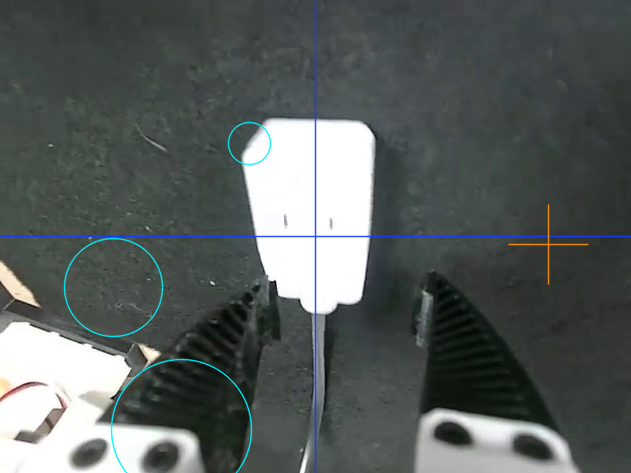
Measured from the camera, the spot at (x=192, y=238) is 15.3 cm away.
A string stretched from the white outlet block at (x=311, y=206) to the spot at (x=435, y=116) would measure 3.9 cm.
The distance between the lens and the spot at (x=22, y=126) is 14.1 cm.
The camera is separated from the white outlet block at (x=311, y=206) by 11.9 cm.
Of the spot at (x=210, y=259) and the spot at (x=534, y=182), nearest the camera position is the spot at (x=534, y=182).
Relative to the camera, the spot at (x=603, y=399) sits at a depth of 16.1 cm.
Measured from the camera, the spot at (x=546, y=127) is 11.3 cm away.
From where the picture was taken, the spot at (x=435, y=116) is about 11.5 cm away.
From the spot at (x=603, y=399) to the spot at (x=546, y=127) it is 11.0 cm.
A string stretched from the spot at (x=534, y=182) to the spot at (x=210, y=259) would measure 10.4 cm.
